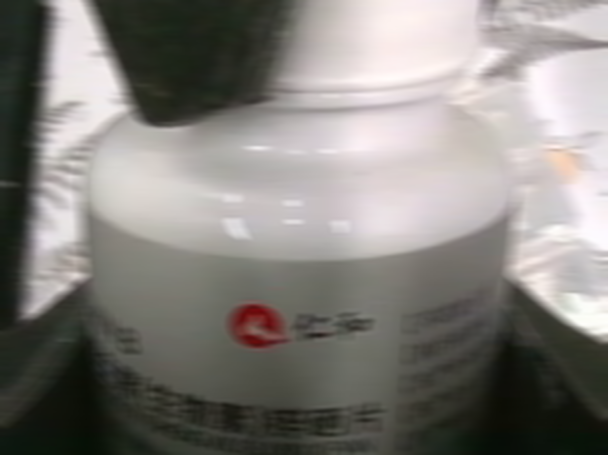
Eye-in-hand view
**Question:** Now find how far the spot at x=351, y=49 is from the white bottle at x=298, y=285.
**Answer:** I get 2.2 centimeters.

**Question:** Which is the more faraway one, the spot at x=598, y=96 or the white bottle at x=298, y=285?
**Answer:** The spot at x=598, y=96 is more distant.

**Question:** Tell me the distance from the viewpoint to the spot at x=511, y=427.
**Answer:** Estimated at 10.8 centimeters.

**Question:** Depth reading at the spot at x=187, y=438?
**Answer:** It's about 9.0 centimeters away.

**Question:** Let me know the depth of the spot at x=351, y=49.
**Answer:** Approximately 7.8 centimeters.

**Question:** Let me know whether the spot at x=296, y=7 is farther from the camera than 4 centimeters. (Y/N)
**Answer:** Y.

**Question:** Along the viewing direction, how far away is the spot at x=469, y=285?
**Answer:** Close to 8.9 centimeters.

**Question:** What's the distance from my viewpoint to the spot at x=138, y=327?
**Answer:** Maybe 8.9 centimeters.

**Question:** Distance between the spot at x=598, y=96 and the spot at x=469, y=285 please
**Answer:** Approximately 23.5 centimeters.

